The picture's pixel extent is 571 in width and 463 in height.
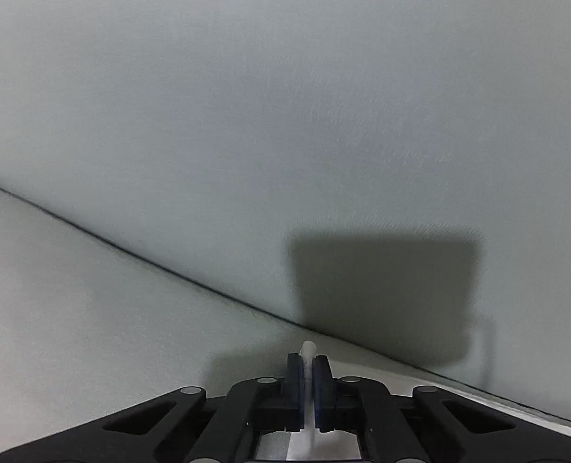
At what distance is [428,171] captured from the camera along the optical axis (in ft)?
0.468

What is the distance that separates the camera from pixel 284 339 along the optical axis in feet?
0.598

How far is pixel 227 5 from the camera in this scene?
122 mm

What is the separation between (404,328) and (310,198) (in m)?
0.090

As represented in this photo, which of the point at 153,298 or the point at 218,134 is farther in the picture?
the point at 153,298

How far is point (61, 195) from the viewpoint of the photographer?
0.169 meters

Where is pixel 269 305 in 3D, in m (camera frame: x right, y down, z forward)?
(-0.009, 0.039, 0.184)

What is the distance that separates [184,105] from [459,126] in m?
0.117

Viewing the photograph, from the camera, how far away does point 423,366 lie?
0.193 m

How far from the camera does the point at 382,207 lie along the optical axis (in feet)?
0.501

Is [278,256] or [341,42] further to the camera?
[278,256]

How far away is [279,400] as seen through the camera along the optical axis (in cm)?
9.2

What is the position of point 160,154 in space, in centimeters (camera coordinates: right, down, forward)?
(-5.7, -3.7, 15.4)

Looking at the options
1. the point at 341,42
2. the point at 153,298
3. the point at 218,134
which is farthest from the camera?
the point at 153,298

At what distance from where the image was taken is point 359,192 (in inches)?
5.96

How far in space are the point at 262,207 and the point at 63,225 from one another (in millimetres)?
120

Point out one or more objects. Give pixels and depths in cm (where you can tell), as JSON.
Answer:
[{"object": "sofa seat", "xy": [70, 326], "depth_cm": 14.7}, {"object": "white cloth", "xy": [307, 352]}]

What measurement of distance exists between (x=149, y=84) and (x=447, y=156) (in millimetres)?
133
